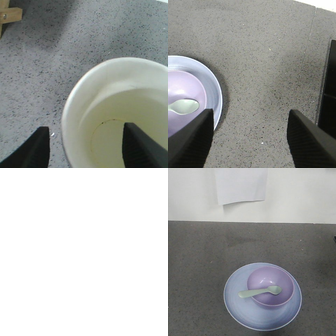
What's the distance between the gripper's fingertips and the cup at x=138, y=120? Roughly 9.1 centimetres
